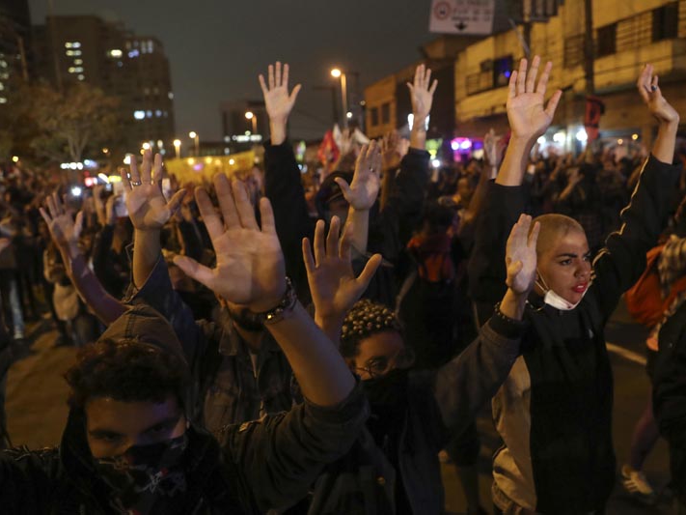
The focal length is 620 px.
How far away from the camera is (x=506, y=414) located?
263cm

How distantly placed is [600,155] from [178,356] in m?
19.4

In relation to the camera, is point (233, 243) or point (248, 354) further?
point (248, 354)

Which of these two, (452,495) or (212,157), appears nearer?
(452,495)

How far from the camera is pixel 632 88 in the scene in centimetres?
2554

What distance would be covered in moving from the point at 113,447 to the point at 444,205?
4.36 meters

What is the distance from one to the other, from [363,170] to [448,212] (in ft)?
6.98

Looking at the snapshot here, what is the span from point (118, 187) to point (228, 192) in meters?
8.66

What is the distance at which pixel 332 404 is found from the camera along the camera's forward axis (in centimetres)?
149

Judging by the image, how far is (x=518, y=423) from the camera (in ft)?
8.37

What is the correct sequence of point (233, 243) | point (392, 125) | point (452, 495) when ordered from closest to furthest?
point (233, 243) → point (452, 495) → point (392, 125)

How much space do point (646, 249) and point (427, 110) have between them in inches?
87.1

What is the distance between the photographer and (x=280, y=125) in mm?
4118

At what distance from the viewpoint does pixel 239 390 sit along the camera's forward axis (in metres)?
2.49

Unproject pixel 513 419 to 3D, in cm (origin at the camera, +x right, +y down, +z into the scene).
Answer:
(70, 67, 257)

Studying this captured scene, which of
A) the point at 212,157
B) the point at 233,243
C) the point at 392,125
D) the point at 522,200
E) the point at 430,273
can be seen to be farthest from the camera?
the point at 392,125

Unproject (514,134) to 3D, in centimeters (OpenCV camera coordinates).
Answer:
(83, -59, 301)

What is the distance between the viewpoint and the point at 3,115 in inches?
1125

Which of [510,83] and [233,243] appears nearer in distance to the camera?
[233,243]

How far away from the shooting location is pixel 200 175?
950 inches

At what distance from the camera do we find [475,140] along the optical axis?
123ft

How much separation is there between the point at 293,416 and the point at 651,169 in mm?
2387

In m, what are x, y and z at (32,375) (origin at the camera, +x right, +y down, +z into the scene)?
(-3.76, 1.42, 7.53)
